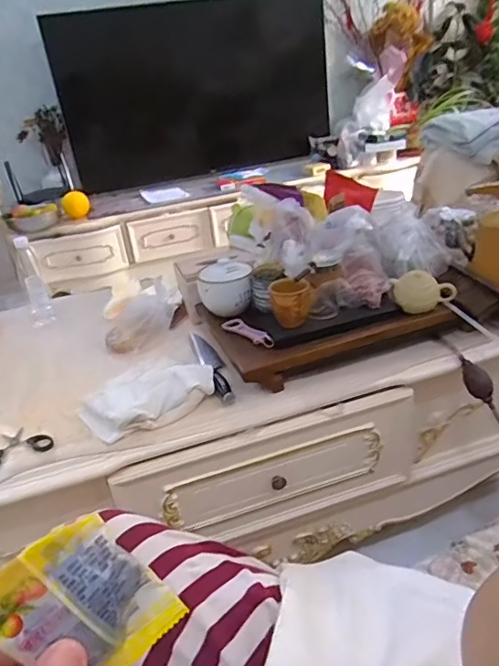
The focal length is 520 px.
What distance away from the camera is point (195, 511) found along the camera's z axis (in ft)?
3.104

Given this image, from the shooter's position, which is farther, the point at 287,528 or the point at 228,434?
the point at 287,528

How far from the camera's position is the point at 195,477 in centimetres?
93.3

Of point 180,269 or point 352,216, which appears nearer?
point 352,216

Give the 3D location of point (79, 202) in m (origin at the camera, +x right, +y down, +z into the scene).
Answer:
(-0.897, -0.689, 2.759)

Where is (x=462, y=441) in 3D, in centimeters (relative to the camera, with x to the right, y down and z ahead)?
(45.5, 23.1, 111.3)

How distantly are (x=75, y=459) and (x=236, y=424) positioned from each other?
0.277 meters

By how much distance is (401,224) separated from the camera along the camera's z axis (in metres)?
1.158

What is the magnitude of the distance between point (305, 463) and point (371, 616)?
51.3 centimetres

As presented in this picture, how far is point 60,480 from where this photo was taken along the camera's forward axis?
2.818ft

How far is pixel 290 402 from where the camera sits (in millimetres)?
952

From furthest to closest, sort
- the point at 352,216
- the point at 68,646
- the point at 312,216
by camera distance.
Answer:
the point at 312,216
the point at 352,216
the point at 68,646

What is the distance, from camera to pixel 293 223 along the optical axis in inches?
46.80

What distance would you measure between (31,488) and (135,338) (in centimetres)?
40.9

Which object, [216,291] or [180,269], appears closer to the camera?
[216,291]

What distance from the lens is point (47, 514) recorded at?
34.95 inches

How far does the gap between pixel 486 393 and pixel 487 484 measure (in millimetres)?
373

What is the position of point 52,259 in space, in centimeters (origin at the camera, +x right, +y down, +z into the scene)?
(-102.2, -38.2, 270.8)

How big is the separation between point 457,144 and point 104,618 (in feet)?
7.458

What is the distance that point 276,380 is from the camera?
37.40 inches

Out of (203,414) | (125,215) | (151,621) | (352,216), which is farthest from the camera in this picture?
(125,215)

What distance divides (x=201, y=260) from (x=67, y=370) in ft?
1.381

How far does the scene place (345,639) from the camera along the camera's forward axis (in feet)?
1.395
